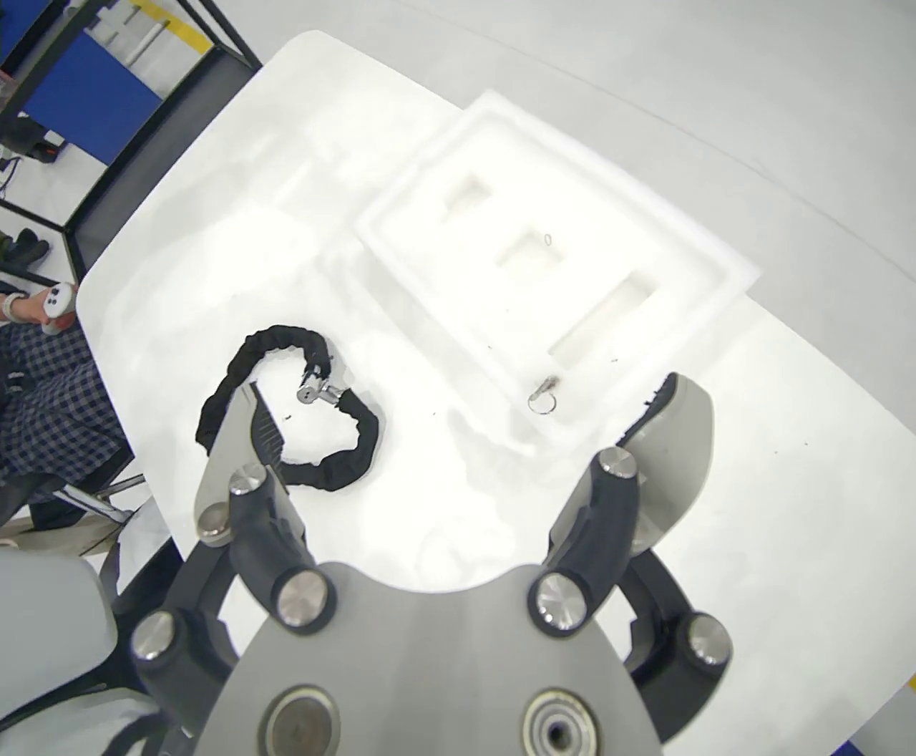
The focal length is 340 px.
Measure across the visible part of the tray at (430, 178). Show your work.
Actual size ≈ 20.1 cm
Edge pixels: (459, 342), (629, 175)
Size in the image = sqrt((629 - 459)^2 + (342 - 175)^2) = 238 px
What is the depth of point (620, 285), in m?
0.27
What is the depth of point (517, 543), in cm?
28.4
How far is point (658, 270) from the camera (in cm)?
26.2
